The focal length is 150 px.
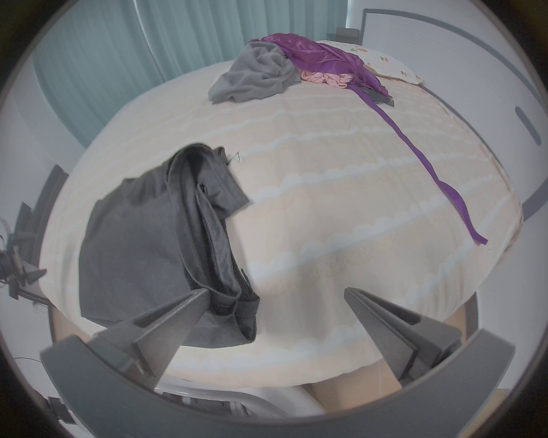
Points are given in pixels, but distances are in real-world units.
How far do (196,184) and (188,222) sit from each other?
4.9cm

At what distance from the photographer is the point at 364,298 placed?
2.76 inches

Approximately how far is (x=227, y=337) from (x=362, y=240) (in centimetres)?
14.3

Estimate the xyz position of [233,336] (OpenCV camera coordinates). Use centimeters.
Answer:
(-3.0, 8.8, 9.0)

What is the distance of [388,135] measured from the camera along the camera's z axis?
19.5 cm

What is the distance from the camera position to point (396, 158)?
171 millimetres

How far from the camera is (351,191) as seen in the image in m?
0.151

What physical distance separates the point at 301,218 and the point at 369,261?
0.250 feet

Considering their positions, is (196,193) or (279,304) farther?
(196,193)

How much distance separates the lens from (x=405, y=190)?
0.482 ft

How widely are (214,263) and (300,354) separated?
0.107 meters

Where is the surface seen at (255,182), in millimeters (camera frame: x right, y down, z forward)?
(-21, -43, 167)

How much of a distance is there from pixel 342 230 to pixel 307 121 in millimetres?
190

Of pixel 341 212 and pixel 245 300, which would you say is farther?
pixel 341 212

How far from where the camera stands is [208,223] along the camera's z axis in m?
0.134

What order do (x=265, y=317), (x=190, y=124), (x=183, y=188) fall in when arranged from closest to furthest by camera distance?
(x=265, y=317) → (x=183, y=188) → (x=190, y=124)

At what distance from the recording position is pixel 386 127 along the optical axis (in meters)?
0.207

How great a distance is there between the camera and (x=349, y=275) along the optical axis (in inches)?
4.56

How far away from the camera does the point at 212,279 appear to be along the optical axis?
4.51 inches

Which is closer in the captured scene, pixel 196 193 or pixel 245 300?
pixel 245 300

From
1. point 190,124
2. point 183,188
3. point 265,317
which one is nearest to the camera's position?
point 265,317

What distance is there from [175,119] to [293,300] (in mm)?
440

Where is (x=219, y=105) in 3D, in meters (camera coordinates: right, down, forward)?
(-0.124, -0.260, 0.273)
